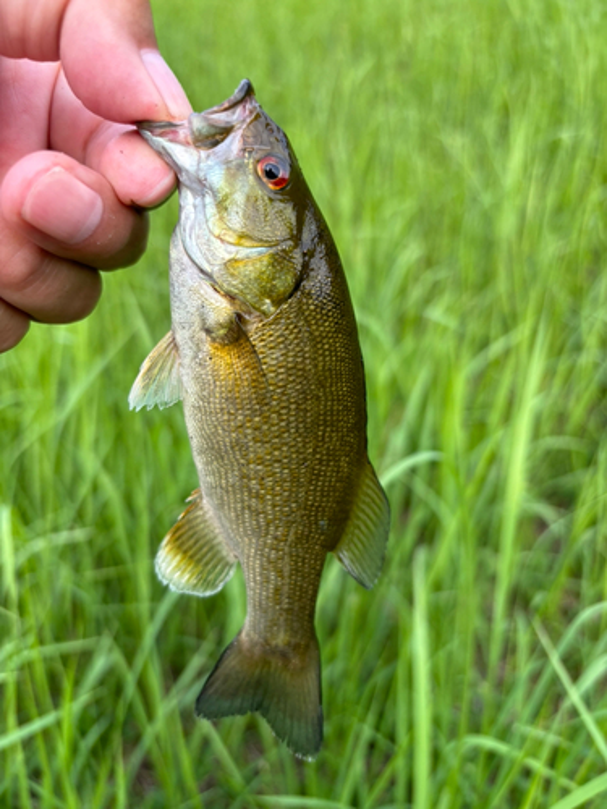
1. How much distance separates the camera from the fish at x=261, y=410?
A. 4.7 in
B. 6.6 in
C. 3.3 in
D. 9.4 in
D
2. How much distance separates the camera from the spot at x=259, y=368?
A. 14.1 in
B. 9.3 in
B
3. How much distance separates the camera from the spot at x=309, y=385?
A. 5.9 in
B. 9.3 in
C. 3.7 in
B
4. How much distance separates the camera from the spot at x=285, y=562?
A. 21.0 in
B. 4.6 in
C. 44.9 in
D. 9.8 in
D
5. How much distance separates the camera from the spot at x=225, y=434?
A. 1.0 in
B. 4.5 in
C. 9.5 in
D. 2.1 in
C
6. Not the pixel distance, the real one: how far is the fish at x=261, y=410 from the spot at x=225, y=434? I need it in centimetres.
1.0 cm
